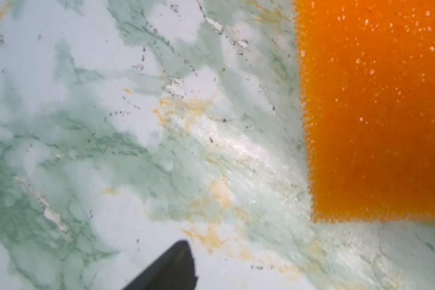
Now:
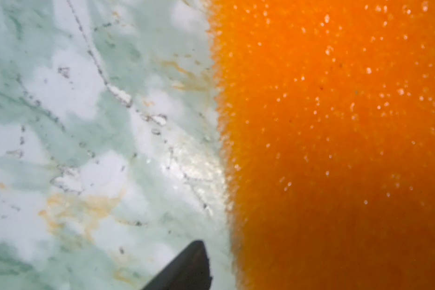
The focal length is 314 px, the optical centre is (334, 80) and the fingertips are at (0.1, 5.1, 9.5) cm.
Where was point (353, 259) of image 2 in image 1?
[385, 129]
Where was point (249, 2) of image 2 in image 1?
out of view
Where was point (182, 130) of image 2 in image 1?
[259, 52]
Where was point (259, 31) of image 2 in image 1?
out of view
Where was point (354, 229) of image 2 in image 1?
[390, 112]
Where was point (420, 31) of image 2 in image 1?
out of view
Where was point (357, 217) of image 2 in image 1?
[393, 103]
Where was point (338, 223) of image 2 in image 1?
[379, 107]
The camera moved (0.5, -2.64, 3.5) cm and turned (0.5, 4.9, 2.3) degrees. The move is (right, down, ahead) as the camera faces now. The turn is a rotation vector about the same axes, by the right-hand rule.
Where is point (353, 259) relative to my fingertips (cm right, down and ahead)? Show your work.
Match in image 1: (385, 129)
Lens distortion: small
Corrected for the turn = (385, 129) rotated by (-0.5, -4.9, -2.3) degrees = (360, 130)
Disparity in y = 130 − 259 = -129 px
Pixels from centre = 130 − 80 = 50 px
Depth = (focal length × move down − pixels from centre × move ahead) / disparity = (314 × (-2.64) − 50 × 3.5) / (-129) = (-828.96 − 175) / (-129) = -1003.96 / (-129) = 7.8 cm
Right of the camera ≈ 0.4 cm
Down from the camera ≈ 4.1 cm
Offset = (right, down, depth) − fingertips = (0.4, 4.1, 7.8) − (0.1, 5.1, 9.5) = (0.3, -1.0, -1.7) cm
Between the fingers? maybe
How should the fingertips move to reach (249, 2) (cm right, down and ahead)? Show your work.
Match in image 1: out of view, so can't triangulate
Depth ≈ 8.7 cm
Right of the camera ≈ -2.4 cm
Down from the camera ≈ -2.0 cm
Offset = (right, down, depth) − fingertips = (-2.4, -2.0, 8.7) − (0.1, 5.1, 9.5) = (-2.5, -7.1, -0.8) cm
Between the fingers? no
